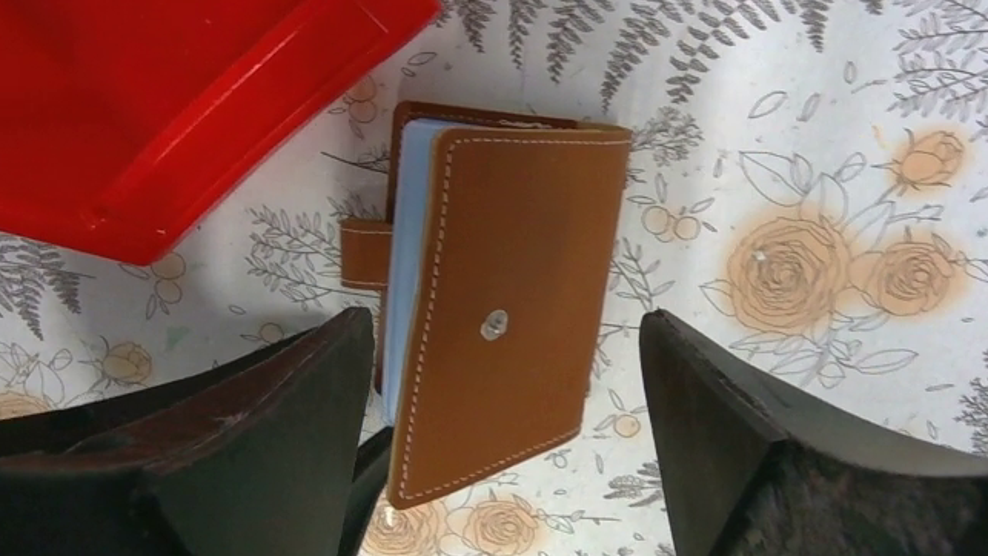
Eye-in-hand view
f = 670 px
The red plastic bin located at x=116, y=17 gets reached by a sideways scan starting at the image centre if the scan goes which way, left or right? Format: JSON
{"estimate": "left"}
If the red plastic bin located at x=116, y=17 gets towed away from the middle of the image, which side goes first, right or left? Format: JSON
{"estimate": "left"}
